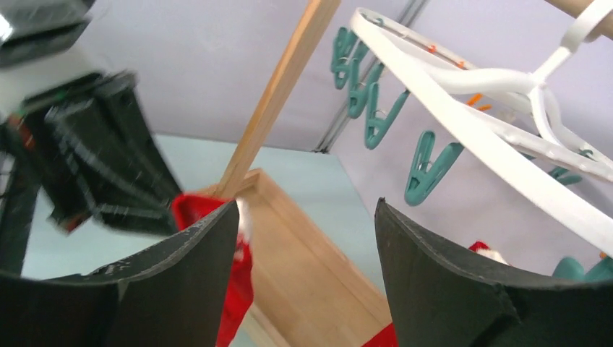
[request] Is the surface at x=392, y=277 in excess of 30 cm from the lens? (Y/N)
[reply] N
[request] nearer the camera? the surface at x=249, y=26 or the surface at x=444, y=241
Reply in plain English.
[reply] The surface at x=444, y=241 is closer to the camera.
[request] The surface at x=312, y=204 is how far from the camera? A rough figure will do. Reply in plain English.
[reply] 77 cm.
[request] The surface at x=47, y=108 — depth? A rough figure will do. Reply in plain English.
[reply] Maybe 17 cm.
[request] What's the depth of the surface at x=331, y=297 in this frame? A rough figure will do. Reply in plain English.
[reply] Approximately 60 cm.
[request] Estimate how far from the lens the surface at x=336, y=169 is. A rough figure will do. Reply in plain English.
[reply] Approximately 93 cm.
[request] Q: distance between the surface at x=392, y=277 and the surface at x=312, y=204? A rough figure will do. Reply in plain English.
[reply] 66 cm
[request] I'm wondering how far the surface at x=336, y=169 is from the surface at x=331, y=297. A rough figure will do. Reply in plain English.
[reply] Approximately 42 cm.
